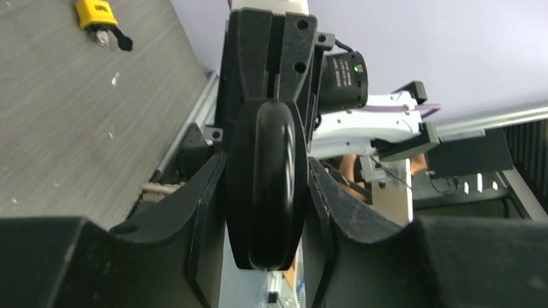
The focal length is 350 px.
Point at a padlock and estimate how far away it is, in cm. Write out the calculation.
Position in the image: (94, 10)
Edges: (80, 19), (107, 2)
Span in pixels = √((107 − 80)² + (19 − 2)²) = 32 px
Real span ≈ 4.6 cm
Depth = focal length × real span / span in pixels = 350 × 4.6 / 32 = 50.3 cm
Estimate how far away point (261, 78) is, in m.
0.21
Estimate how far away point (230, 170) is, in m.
0.11
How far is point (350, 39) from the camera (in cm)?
78.7
